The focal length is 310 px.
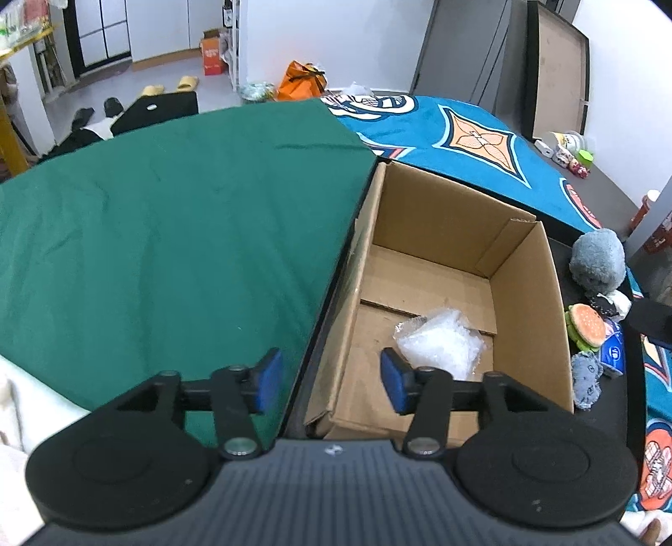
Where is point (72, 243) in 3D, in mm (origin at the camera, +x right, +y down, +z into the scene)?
(-309, -43, 276)

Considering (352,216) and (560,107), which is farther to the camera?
(560,107)

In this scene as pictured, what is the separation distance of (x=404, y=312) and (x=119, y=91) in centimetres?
225.6

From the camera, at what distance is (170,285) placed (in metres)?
0.263

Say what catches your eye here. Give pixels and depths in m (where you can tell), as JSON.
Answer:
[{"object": "green cloth", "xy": [168, 235], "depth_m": 0.296}, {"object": "clear bubble-wrap bag", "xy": [441, 342]}, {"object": "open cardboard box", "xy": [525, 294], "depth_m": 0.219}, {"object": "burger toy", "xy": [586, 328], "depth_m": 0.243}, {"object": "orange bag", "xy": [300, 80], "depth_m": 1.087}, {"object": "small grey plush", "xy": [588, 382], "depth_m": 0.221}]

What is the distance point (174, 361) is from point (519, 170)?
0.561 metres

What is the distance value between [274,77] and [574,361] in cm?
144.5

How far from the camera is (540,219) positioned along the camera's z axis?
0.333 meters

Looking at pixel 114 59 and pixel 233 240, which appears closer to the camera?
pixel 233 240

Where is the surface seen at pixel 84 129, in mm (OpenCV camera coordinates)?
(-910, -551, 774)

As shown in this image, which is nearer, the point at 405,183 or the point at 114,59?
the point at 405,183

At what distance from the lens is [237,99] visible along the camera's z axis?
4.258 feet

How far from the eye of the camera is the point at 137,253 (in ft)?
0.916

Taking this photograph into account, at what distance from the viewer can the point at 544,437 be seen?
53 millimetres

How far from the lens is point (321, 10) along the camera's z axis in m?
0.961

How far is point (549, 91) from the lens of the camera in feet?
1.832

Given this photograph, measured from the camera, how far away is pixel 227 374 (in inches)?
3.75

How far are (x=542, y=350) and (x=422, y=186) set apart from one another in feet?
0.508
